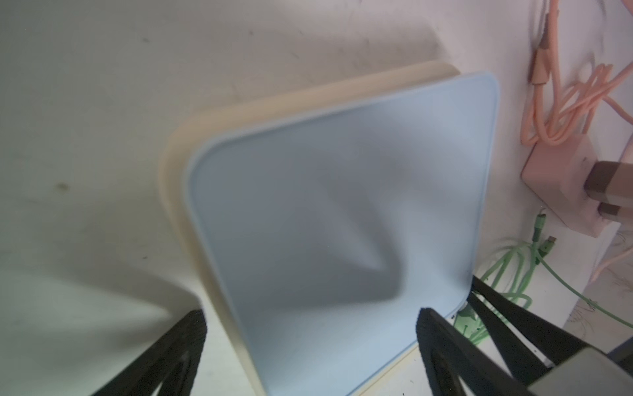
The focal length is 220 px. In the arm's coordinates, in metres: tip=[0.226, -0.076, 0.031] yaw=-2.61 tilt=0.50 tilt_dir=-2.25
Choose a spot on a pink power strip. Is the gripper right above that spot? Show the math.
Pink power strip: pixel (557, 169)
Where the gripper would land: (292, 286)
Offset right in the picture ~ 0.227 m
Offset up in the picture ~ 0.041 m
Picture right, in the arm's axes = (cos(yaw), sin(yaw)) = (cos(-2.61), sin(-2.61)) = (-0.862, -0.507)
Picture up, in the arm's axes = (-sin(yaw), cos(yaw)) = (0.507, -0.862)
Move = offset right * picture right + offset up * picture up = 0.227 * (-0.862, -0.507) + 0.041 * (0.507, -0.862) = (-0.175, -0.150) m
New position = tip + move = (0.226, -0.076) + (-0.175, -0.150) = (0.051, -0.226) m
Length of the move = sqrt((-0.175)**2 + (-0.150)**2) = 0.230 m
Lined up (within 0.02 m)? 0.230 >= 0.02, so no
